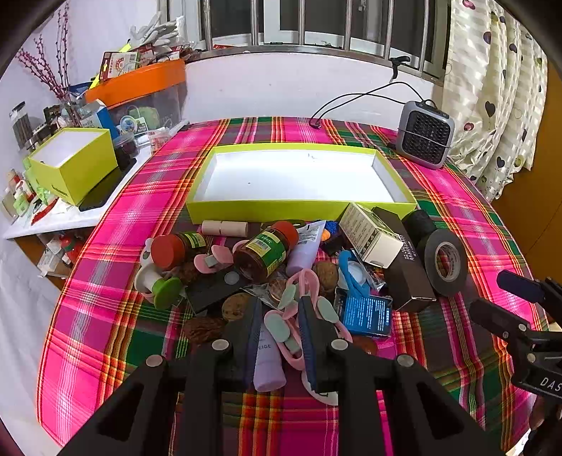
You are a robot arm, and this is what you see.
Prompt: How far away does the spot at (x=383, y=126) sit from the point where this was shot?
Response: About 26.0 inches.

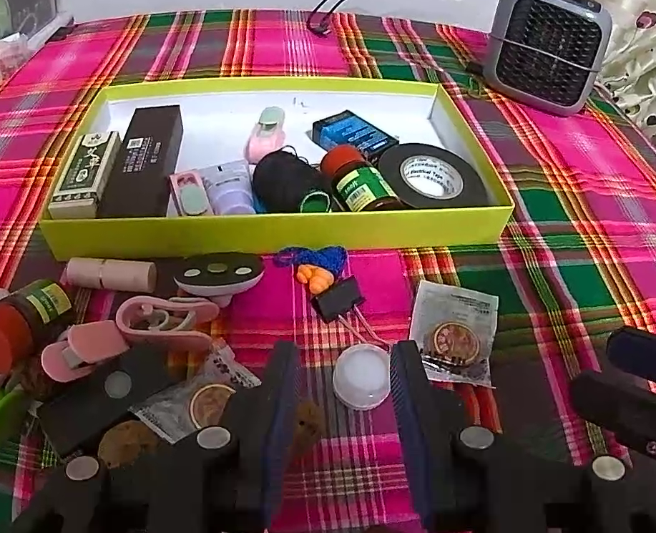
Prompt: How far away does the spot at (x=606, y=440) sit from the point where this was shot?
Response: About 7.5 inches.

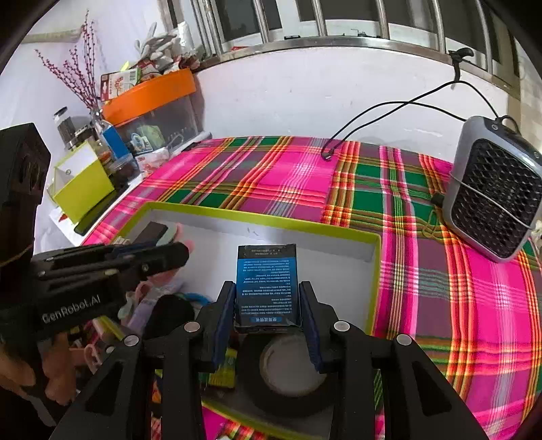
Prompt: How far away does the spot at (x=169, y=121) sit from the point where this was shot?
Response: About 18.0 inches.

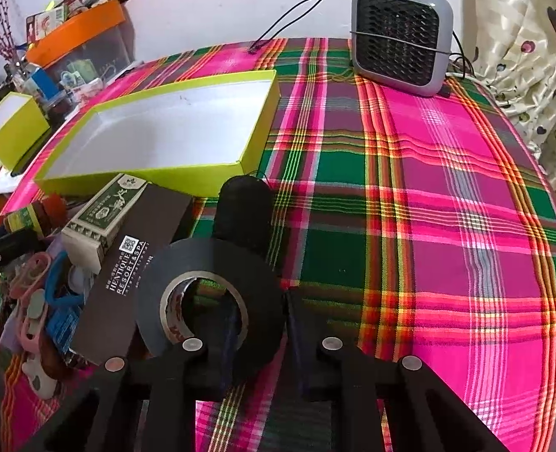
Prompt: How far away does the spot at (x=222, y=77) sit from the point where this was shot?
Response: About 9.7 inches.

